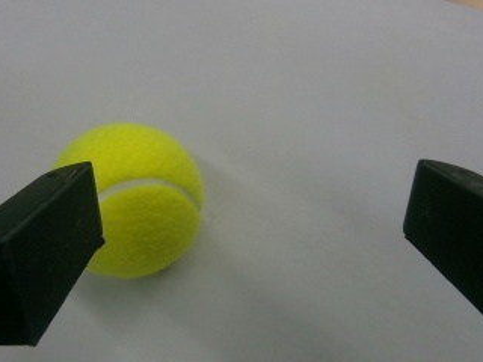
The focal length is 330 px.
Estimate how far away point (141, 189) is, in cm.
11.6
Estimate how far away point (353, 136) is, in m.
0.21
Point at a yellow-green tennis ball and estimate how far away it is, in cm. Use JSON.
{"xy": [145, 171], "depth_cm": 12.0}
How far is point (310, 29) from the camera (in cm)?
28.1
